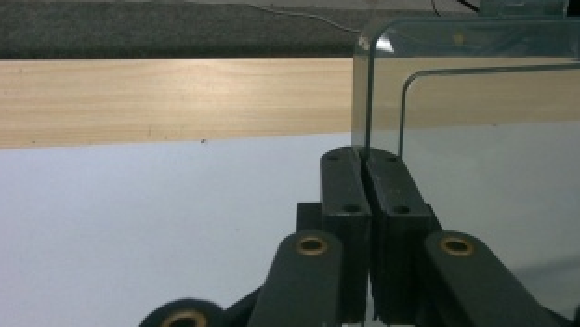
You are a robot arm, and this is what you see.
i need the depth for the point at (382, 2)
~1607 mm
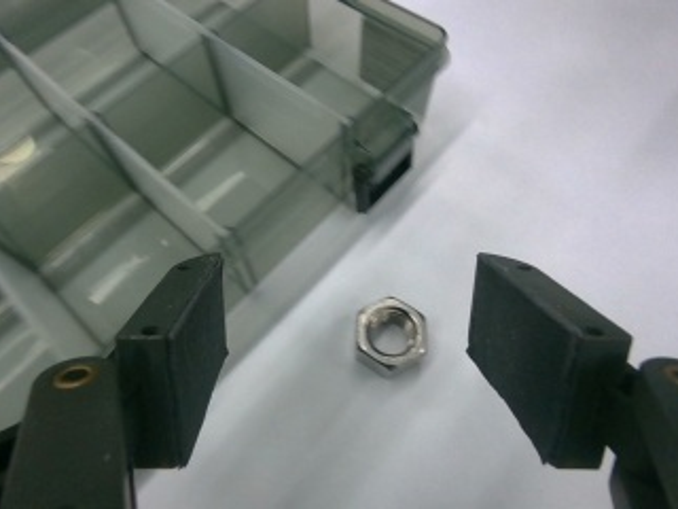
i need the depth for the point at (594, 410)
~70 mm
